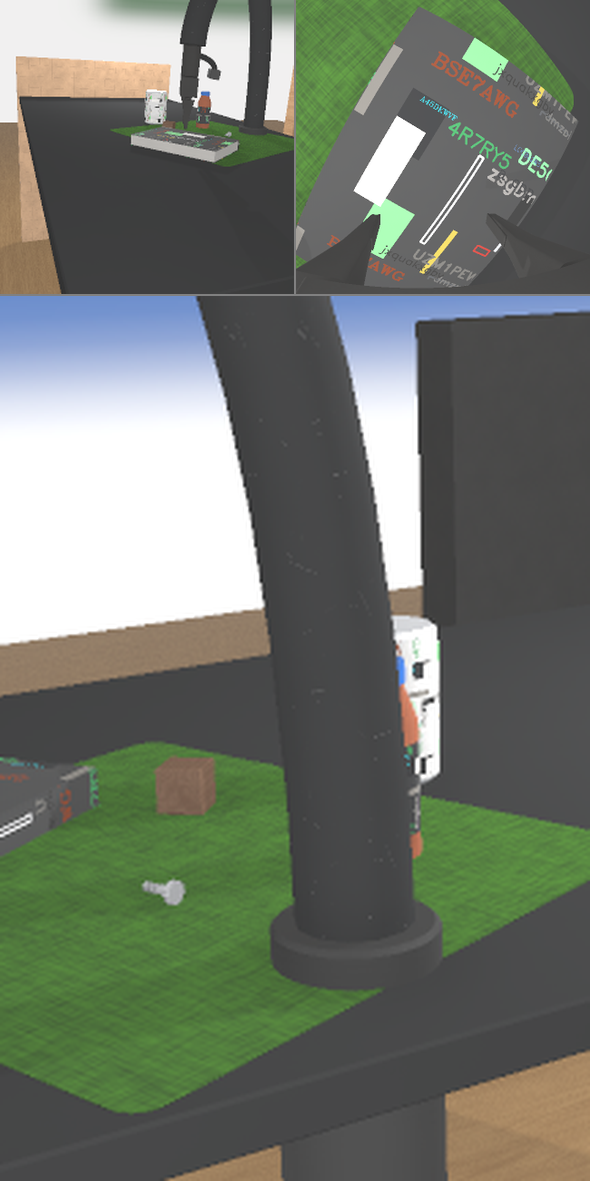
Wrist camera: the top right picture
The book at (436, 159) is at a depth of 0.15 m.
Seen from the camera, point (380, 102) lies at a depth of 0.14 m.
Point (304, 106) is at a depth of 0.16 m.
In camera coordinates, point (317, 59) has a depth of 0.15 m.
Point (408, 79) lies at a distance from the book at (436, 159) of about 0.06 m.
